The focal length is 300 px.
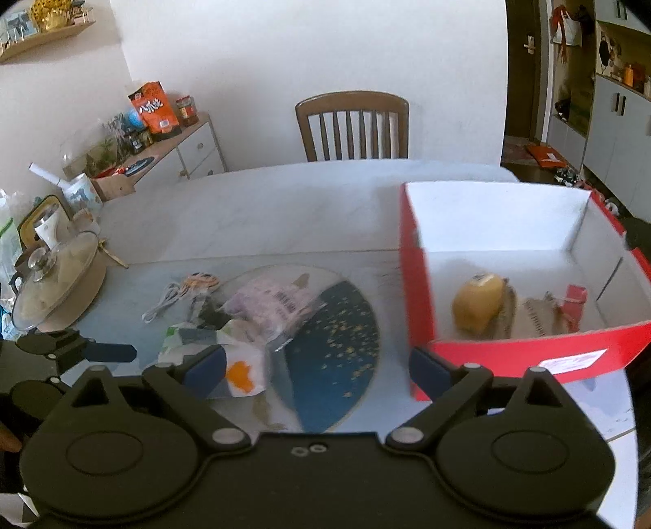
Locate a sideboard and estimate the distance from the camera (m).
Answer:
[179,143], 0.946 m

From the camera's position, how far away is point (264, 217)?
502 mm

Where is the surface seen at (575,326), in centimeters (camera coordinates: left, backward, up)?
(-26.9, -23.0, -5.1)

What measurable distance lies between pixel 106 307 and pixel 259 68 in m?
1.051

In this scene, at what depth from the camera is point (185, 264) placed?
44.9 centimetres

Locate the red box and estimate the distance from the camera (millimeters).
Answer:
(509, 354), 173 millimeters

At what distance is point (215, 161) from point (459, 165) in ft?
3.441

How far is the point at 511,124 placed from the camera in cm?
216.6

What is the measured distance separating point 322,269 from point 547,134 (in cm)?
301.0

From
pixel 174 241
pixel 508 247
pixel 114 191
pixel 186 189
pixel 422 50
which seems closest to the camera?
pixel 508 247

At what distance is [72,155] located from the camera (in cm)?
70.0

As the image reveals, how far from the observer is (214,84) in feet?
3.368

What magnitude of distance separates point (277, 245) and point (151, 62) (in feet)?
4.038

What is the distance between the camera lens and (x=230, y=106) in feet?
3.604

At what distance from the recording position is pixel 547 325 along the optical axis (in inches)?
9.06

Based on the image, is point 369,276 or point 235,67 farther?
point 235,67

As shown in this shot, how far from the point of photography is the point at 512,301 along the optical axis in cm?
26.6

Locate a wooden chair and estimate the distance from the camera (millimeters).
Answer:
[352,124], 1113 millimeters

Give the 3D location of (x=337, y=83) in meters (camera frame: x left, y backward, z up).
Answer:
(-0.074, -0.999, 0.754)

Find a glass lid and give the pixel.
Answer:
[53, 285]

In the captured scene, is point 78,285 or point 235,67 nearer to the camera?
point 78,285
